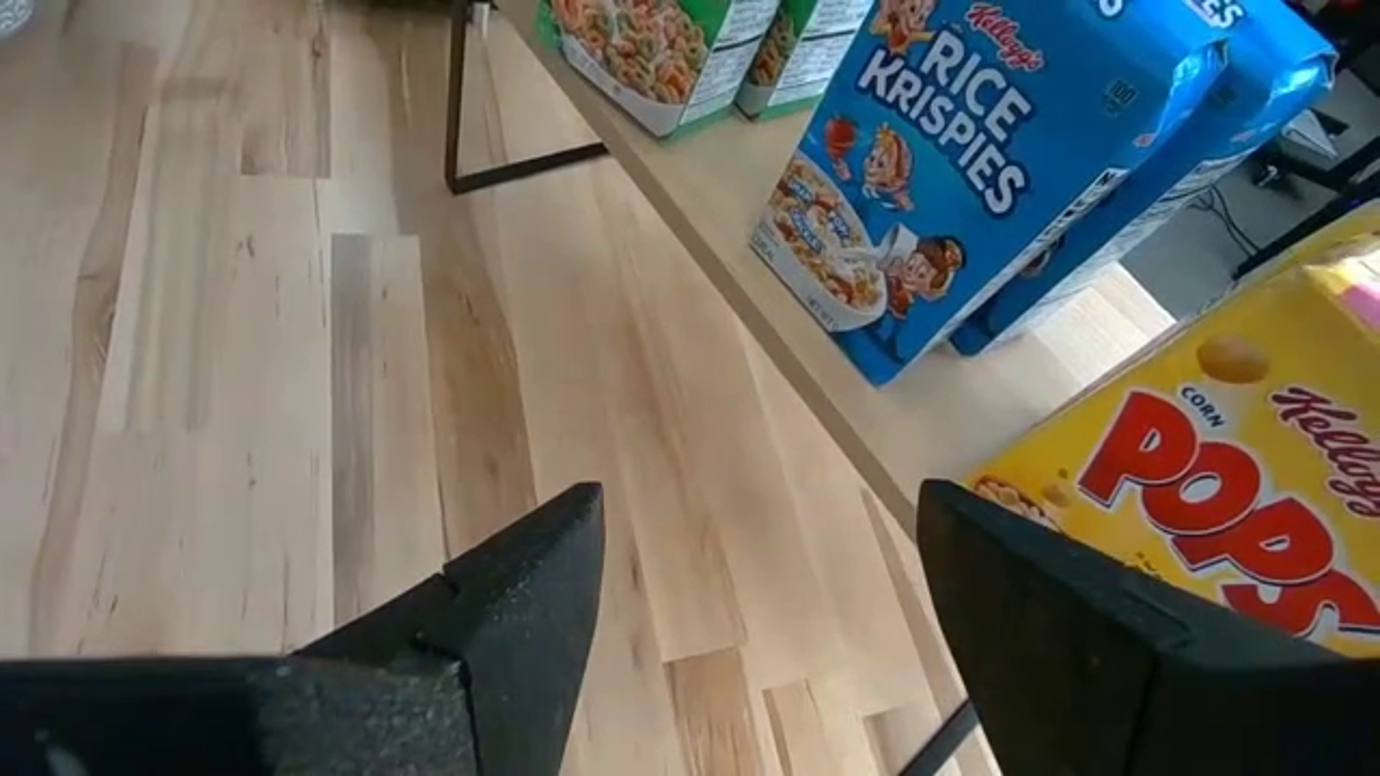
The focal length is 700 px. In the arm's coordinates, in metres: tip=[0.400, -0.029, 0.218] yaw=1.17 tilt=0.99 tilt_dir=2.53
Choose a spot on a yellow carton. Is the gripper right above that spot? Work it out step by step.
Yellow carton: at (1199, 470)
Spot straight below the gripper: (565, 732)
Offset right in the image ≈ 0.104 m
Offset up in the image ≈ 0.024 m
Image right, in the arm's axes = (cos(yaw), sin(yaw)) = (cos(1.17), sin(1.17)) = (0.390, 0.921)
Image up, in the arm's axes = (-sin(yaw), cos(yaw)) = (-0.921, 0.390)
Move = offset right × image right + offset up × image up = 0.104 × (0.390, 0.921) + 0.024 × (-0.921, 0.390) = (0.018, 0.105) m
Goal = tip + move = (0.400, -0.029) + (0.018, 0.105) = (0.418, 0.076) m
Distance to move = √(0.018² + 0.105²) = 0.107 m
Lined up (within 0.02 m)? 0.107 ≥ 0.02, so no
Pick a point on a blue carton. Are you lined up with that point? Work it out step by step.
Blue carton: at (999, 106)
Spot straight below the gripper: (565, 732)
Offset right in the image ≈ 0.061 m
Offset up in the image ≈ 0.108 m
Image right, in the arm's axes = (cos(yaw), sin(yaw)) = (cos(1.17), sin(1.17)) = (0.390, 0.921)
Image up, in the arm's axes = (-sin(yaw), cos(yaw)) = (-0.921, 0.390)
Move = offset right × image right + offset up × image up = 0.061 × (0.390, 0.921) + 0.108 × (-0.921, 0.390) = (-0.076, 0.098) m
Goal = tip + move = (0.400, -0.029) + (-0.076, 0.098) = (0.324, 0.069) m
Distance to move = √((-0.076)² + 0.098²) = 0.124 m
Lined up (within 0.02 m)? 0.124 ≥ 0.02, so no
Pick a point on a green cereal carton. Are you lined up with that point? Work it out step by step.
Green cereal carton: at (663, 52)
Spot straight below the gripper: (565, 732)
Offset right in the image ≈ -0.013 m (as if seen from straight overhead; perspective puts the point's pixel right of the landing spot)
Offset up in the image ≈ 0.189 m
Image right, in the arm's axes = (cos(yaw), sin(yaw)) = (cos(1.17), sin(1.17)) = (0.390, 0.921)
Image up, in the arm's axes = (-sin(yaw), cos(yaw)) = (-0.921, 0.390)
Move = offset right × image right + offset up × image up = -0.013 × (0.390, 0.921) + 0.189 × (-0.921, 0.390) = (-0.179, 0.062) m
Goal = tip + move = (0.400, -0.029) + (-0.179, 0.062) = (0.221, 0.033) m
Distance to move = √((-0.179)² + 0.062²) = 0.189 m
Lined up (within 0.02 m)? 0.189 ≥ 0.02, so no
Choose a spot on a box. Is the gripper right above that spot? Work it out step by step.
Box: at (803, 50)
Spot straight below the gripper: (565, 732)
Offset right in the image ≈ 0.042 m
Offset up in the image ≈ 0.216 m
Image right, in the arm's axes = (cos(yaw), sin(yaw)) = (cos(1.17), sin(1.17)) = (0.390, 0.921)
Image up, in the arm's axes = (-sin(yaw), cos(yaw)) = (-0.921, 0.390)
Move = offset right × image right + offset up × image up = 0.042 × (0.390, 0.921) + 0.216 × (-0.921, 0.390) = (-0.183, 0.123) m
Goal = tip + move = (0.400, -0.029) + (-0.183, 0.123) = (0.217, 0.094) m
Distance to move = √((-0.183)² + 0.123²) = 0.220 m
Lined up (within 0.02 m)? 0.220 ≥ 0.02, so no
